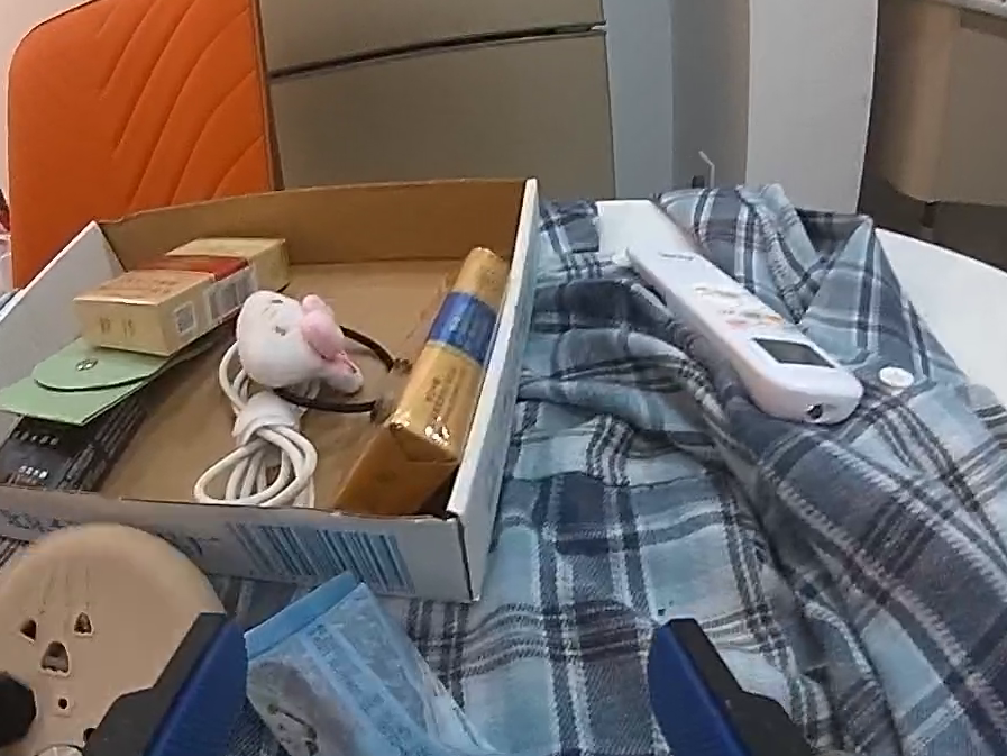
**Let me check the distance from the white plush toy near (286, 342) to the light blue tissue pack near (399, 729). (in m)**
About 0.143 metres.

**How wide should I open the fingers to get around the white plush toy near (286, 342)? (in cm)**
I'd say 4.0 centimetres.

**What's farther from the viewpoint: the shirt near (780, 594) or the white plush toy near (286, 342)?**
The white plush toy lies farther out.

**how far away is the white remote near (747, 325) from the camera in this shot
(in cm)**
21.5 centimetres from the camera.

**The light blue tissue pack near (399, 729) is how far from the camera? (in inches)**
It's 5.1 inches away.

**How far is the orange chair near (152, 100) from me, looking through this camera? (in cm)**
It's 50.6 centimetres away.

